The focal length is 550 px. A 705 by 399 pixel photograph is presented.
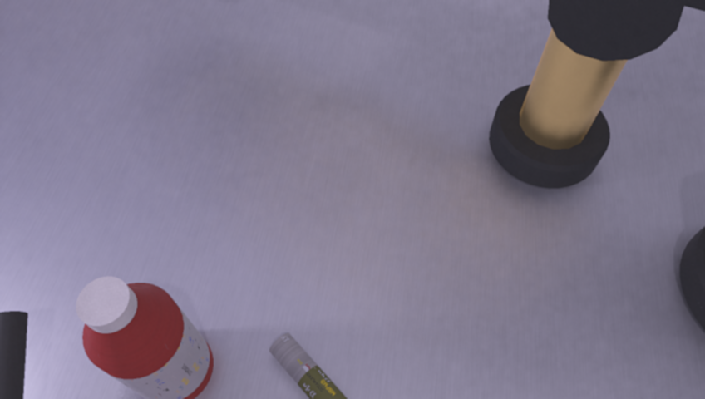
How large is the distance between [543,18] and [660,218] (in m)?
0.277

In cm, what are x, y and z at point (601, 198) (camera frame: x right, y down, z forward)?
(23.5, -0.1, 52.1)

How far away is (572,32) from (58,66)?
0.536m

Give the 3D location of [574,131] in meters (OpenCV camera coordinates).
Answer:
(0.196, -0.060, 0.486)

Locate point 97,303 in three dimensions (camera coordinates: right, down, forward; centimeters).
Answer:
(-14.6, 6.0, 31.6)

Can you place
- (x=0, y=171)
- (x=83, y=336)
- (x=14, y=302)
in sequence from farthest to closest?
(x=0, y=171)
(x=14, y=302)
(x=83, y=336)

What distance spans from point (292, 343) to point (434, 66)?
346 mm

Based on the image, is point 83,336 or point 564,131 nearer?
point 83,336

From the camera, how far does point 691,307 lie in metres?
0.457

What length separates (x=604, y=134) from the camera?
516 millimetres

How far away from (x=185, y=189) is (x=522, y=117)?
326mm

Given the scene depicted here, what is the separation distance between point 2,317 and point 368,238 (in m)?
0.288

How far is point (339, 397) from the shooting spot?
0.410 meters

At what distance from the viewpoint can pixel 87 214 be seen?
1.699 ft

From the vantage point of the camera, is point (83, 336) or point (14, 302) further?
point (14, 302)

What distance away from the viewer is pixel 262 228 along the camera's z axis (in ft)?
1.666

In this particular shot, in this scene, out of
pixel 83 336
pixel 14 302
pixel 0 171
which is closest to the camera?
pixel 83 336

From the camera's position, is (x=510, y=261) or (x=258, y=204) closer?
(x=510, y=261)

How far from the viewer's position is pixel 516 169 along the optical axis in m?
0.519

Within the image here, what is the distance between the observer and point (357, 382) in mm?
435

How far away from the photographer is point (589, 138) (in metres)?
0.514

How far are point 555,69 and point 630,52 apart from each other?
6.7 cm

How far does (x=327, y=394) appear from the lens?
0.410 m
